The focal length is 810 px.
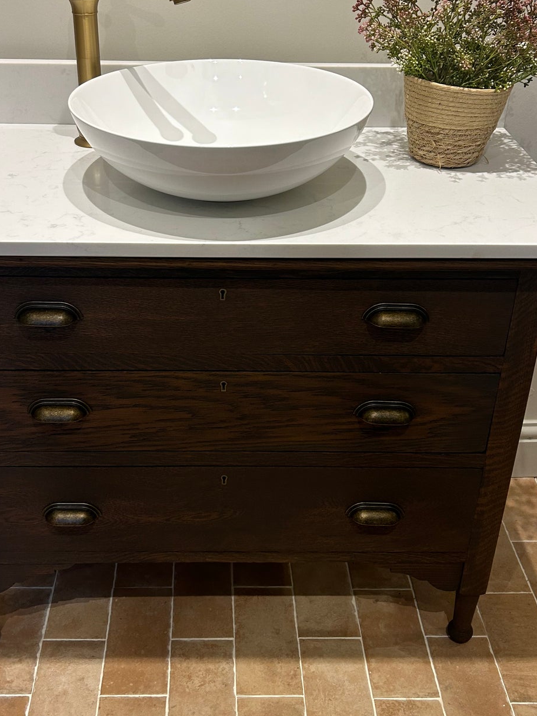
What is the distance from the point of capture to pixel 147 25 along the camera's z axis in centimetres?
143

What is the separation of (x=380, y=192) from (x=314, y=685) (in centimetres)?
90

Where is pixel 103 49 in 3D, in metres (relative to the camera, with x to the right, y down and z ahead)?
(-0.30, -0.57, 1.45)

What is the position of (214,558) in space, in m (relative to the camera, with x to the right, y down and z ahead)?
(-0.10, 0.36, 1.47)

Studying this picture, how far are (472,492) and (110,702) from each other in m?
0.74

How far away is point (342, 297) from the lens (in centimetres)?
117

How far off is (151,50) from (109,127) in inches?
10.3

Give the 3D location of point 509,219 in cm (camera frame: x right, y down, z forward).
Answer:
(35, -20, 119)

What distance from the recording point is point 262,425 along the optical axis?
4.25 feet

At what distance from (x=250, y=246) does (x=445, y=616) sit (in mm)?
956

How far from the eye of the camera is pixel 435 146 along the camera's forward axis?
1.31 m

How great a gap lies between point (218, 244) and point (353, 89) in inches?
15.6

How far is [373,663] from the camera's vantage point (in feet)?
5.15

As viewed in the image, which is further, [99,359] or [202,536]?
[202,536]

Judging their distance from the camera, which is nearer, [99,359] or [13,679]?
[99,359]

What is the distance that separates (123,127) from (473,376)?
0.68 meters

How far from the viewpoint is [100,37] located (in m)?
1.44

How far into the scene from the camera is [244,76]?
53.7 inches

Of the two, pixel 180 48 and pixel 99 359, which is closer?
pixel 99 359

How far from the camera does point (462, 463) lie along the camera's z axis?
1.36 m

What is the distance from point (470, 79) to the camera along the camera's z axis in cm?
124
